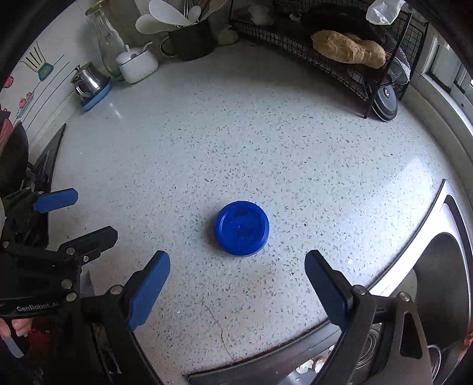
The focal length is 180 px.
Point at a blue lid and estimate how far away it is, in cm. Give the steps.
Position in the image: (241, 227)
Opposite edges: (213, 228), (269, 228)
Span in pixels = 269 - 213 = 56 px
Actual span ~ 4.2 cm
Depth = focal length * actual span / span in pixels = 180 * 4.2 / 56 = 13.5 cm
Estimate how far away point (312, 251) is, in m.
0.099
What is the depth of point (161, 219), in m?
0.166
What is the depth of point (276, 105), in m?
0.197
